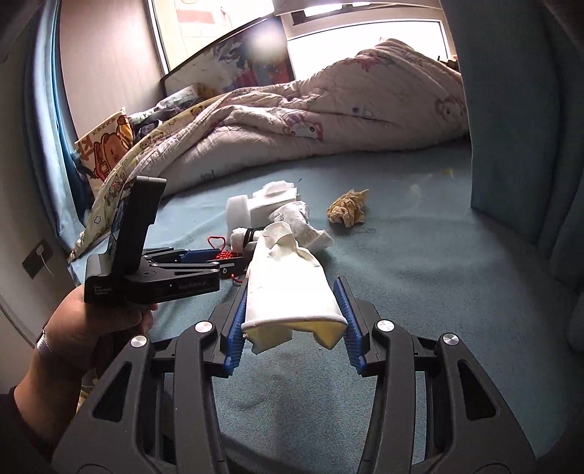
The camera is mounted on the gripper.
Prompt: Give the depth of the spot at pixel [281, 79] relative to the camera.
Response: approximately 70.7 cm

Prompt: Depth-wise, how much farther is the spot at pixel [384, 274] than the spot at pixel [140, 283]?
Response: approximately 7.0 cm

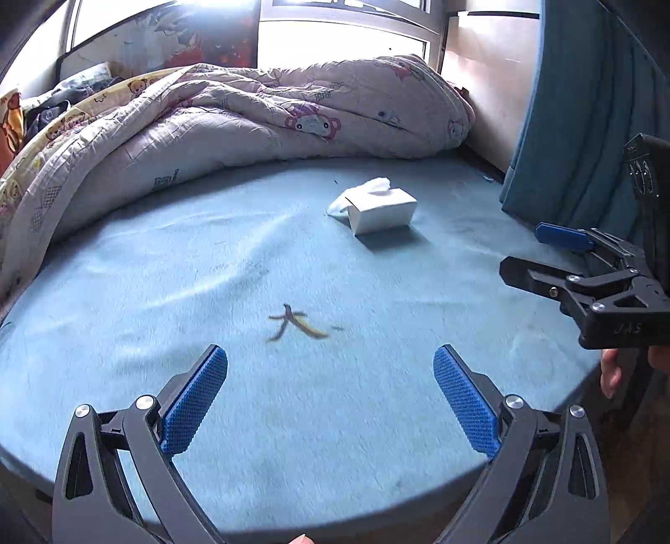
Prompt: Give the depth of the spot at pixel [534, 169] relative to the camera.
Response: approximately 31.6 cm

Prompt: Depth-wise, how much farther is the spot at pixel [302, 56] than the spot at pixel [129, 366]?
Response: approximately 41.1 cm

